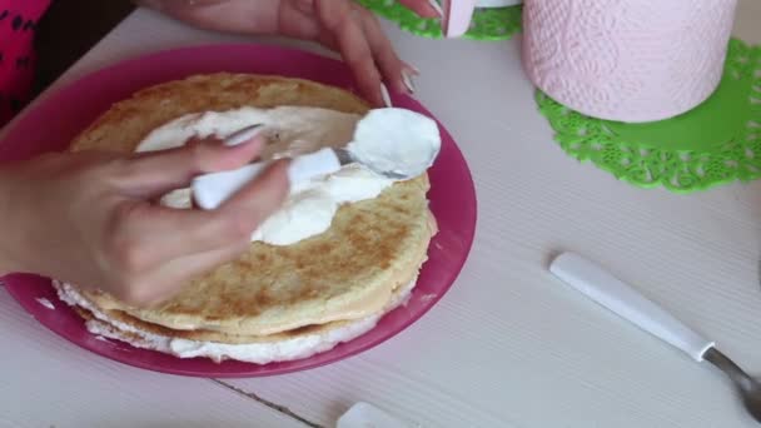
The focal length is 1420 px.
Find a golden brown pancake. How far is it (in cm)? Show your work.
Position in the image: (272, 269)
Endpoints: (104, 114), (387, 302)
Span in pixels = sqrt((387 - 104)^2 + (302 - 114)^2) = 340 px
Physical span ≈ 17.3 cm
Depth = focal length * physical span / span in pixels = 1420 * 17.3 / 340 = 72.3 cm
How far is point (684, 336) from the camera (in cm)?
73.2
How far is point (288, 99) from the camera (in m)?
0.815
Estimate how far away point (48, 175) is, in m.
0.692
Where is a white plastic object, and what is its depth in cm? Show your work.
Position in the image: (628, 303)
Endpoints: (555, 259), (705, 352)
Span in pixels = sqrt((705 - 555)^2 + (352 - 259)^2) = 176 px
Physical span ≈ 9.3 cm
Depth = focal length * physical span / span in pixels = 1420 * 9.3 / 176 = 75.0 cm
